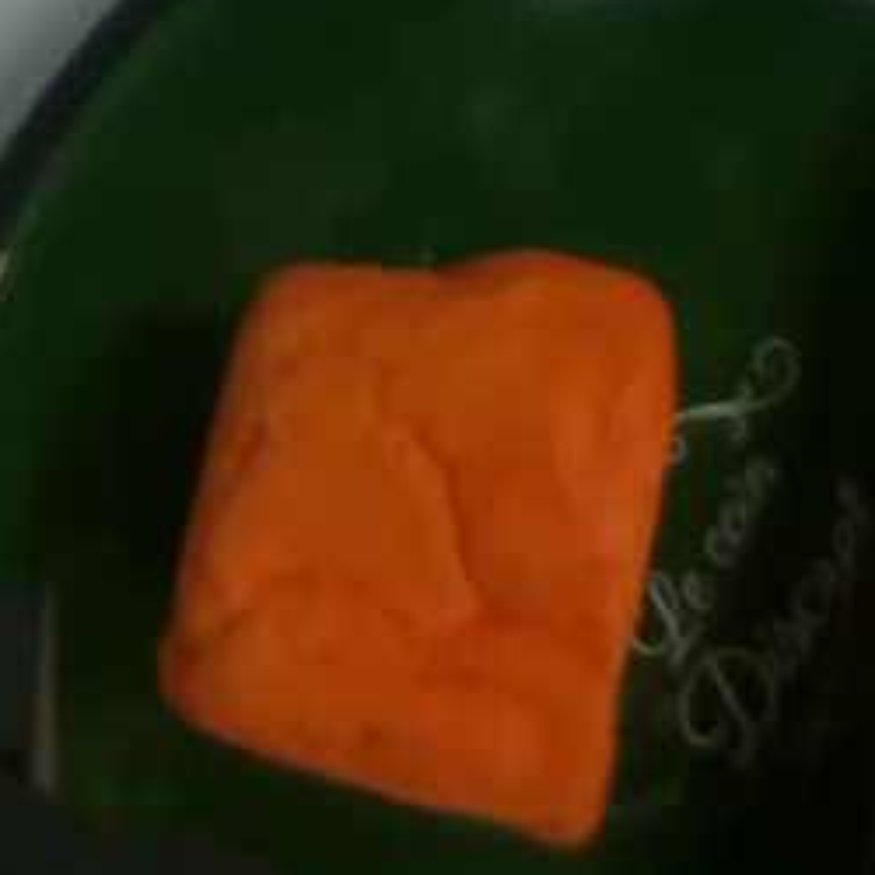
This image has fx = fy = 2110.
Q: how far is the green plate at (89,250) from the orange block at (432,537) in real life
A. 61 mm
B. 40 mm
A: A.
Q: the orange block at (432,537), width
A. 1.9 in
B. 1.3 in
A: A.
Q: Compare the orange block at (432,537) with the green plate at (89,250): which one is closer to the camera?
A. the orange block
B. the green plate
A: A.
